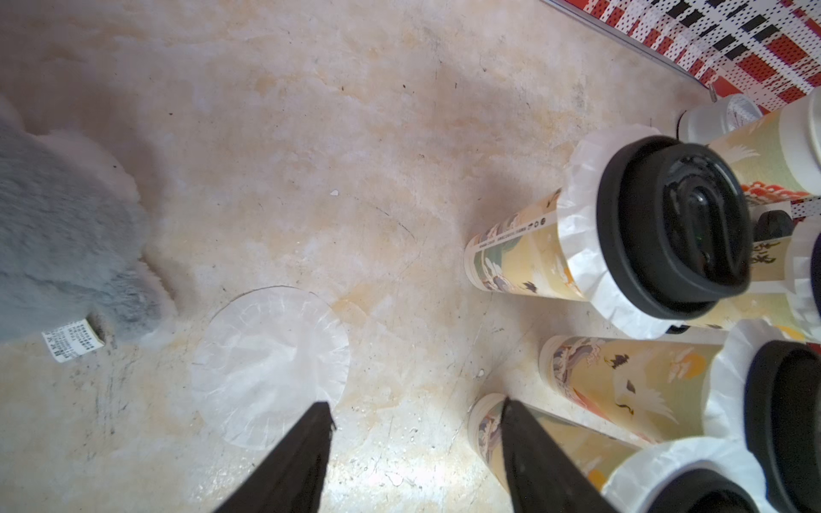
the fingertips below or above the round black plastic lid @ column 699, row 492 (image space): above
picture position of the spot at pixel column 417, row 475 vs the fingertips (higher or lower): lower
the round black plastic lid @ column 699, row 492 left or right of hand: right
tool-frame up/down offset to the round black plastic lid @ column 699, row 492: down: 0.06 m
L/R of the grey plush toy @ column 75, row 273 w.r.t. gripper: left
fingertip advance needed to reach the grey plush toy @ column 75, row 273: 0.08 m
